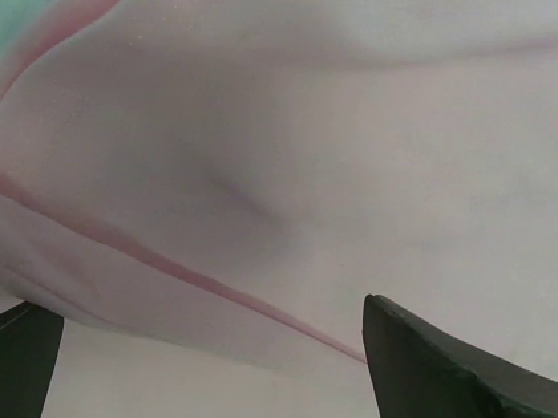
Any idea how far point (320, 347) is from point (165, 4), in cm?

13.5 centimeters

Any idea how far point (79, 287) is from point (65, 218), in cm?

2.2 centimeters

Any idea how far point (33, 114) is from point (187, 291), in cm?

7.4 centimeters

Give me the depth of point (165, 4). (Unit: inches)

5.3 inches

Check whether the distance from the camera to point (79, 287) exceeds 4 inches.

yes

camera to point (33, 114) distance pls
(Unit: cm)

13.5 centimeters

